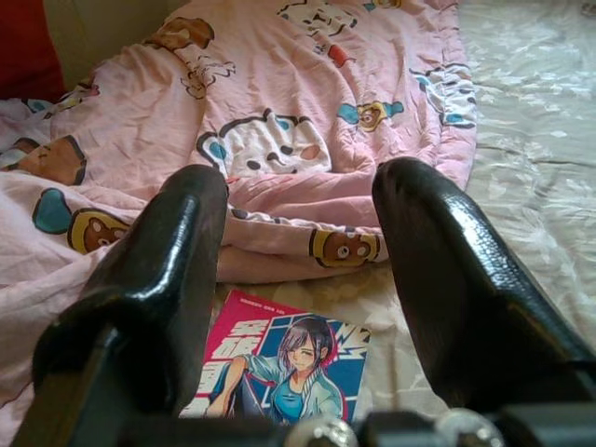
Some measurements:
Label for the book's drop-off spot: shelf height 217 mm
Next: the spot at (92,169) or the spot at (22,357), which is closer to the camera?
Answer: The spot at (22,357) sits closer.
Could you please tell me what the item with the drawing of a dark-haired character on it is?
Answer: It looks like a comic or manga book with an illustrated cover.
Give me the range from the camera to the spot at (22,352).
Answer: About 31.2 cm from the camera.
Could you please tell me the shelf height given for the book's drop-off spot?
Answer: The shelf height given is 217 mm.
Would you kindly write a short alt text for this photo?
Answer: Two glossy black gripper fingers reach over a bed with a pink cartoon-print blanket and a colourful illustrated book.
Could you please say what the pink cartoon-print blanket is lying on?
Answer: The pink blanket is lying on a pale, patterned bed sheet.
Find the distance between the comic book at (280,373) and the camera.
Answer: It's 34.0 cm away.
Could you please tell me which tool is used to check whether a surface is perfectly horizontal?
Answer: A spirit level
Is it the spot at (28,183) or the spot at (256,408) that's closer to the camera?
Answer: The spot at (256,408) is the nearer one.
